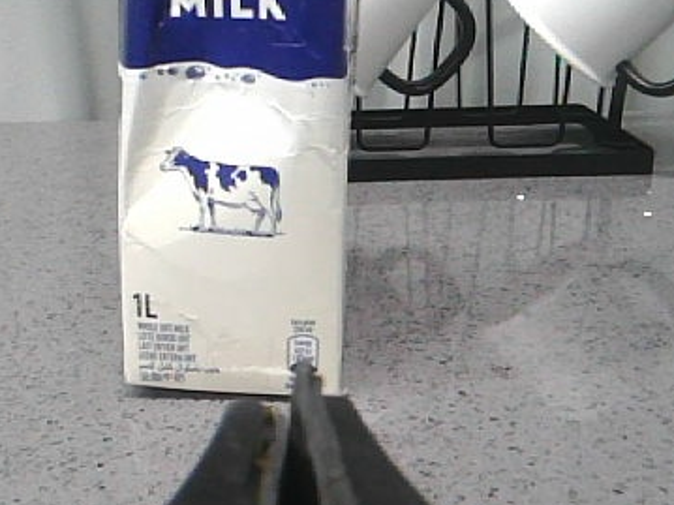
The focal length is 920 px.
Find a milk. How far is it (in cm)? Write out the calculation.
Position in the image: (237, 122)
Opposite edges: (121, 118), (350, 118)
Size in the image = 350 - 121 = 229 px
Actual size ≈ 7.1 cm
Distance from the camera = focal length · actual size / size in the image = 920 · 7.1 / 229 = 28.5 cm
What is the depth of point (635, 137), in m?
0.582
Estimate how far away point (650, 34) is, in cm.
50.6
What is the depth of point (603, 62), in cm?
50.8
